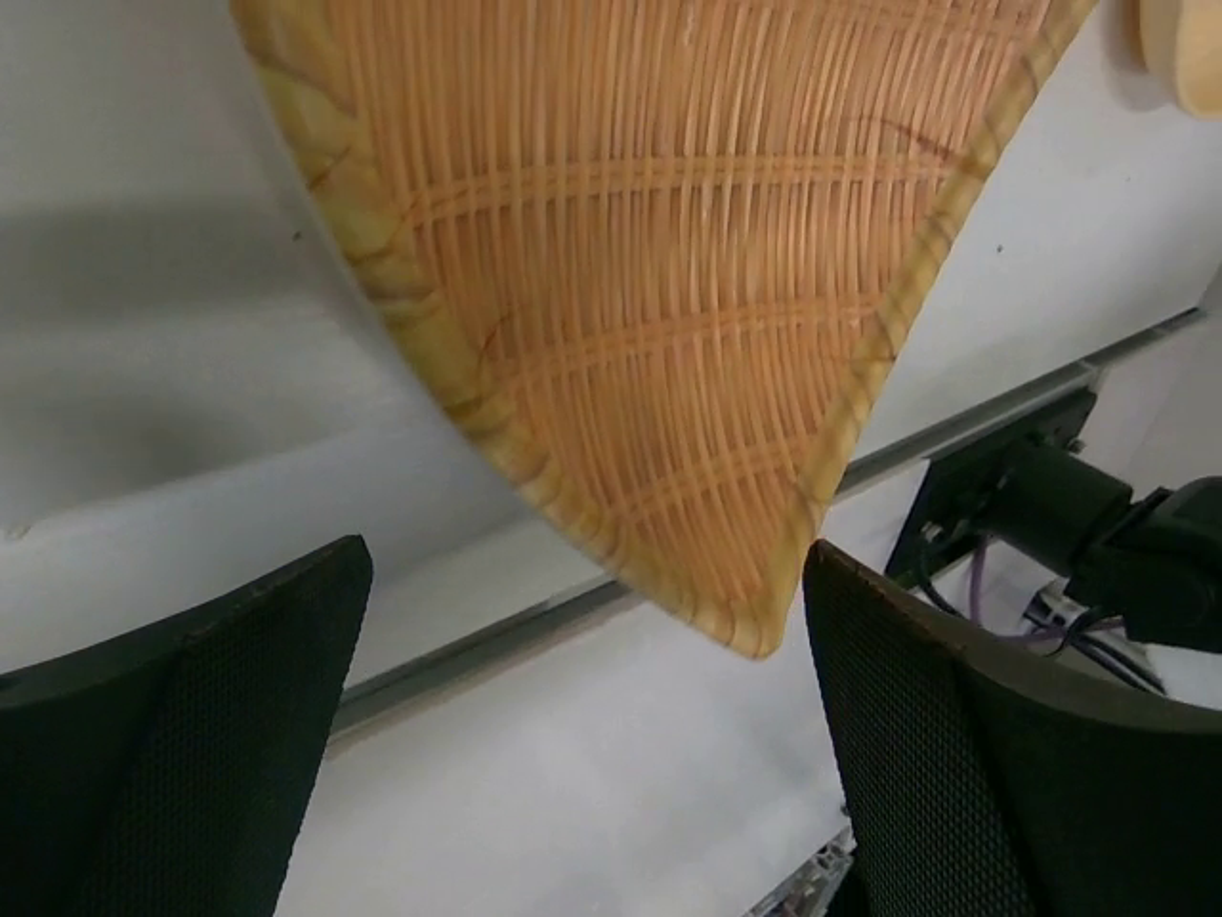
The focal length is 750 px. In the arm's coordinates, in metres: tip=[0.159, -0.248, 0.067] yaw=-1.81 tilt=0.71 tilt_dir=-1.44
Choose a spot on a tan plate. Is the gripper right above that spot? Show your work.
Tan plate: at (646, 230)
Where the gripper would land: (543, 515)
Gap right in the picture ≈ 0.052 m
Gap up in the picture ≈ 0.040 m
Picture right, in the arm's axes = (cos(yaw), sin(yaw)) = (cos(-1.81), sin(-1.81)) = (-0.237, -0.972)
Picture up, in the arm's axes = (-sin(yaw), cos(yaw)) = (0.972, -0.237)
Move = gap right × picture right + gap up × picture up = 0.052 × (-0.237, -0.972) + 0.040 × (0.972, -0.237) = (0.027, -0.060) m
Goal = tip + move = (0.159, -0.248) + (0.027, -0.060) = (0.186, -0.308) m
Distance to move = √(0.027² + (-0.060)²) = 0.066 m
Lined up (within 0.02 m)? 0.066 ≥ 0.02, so no
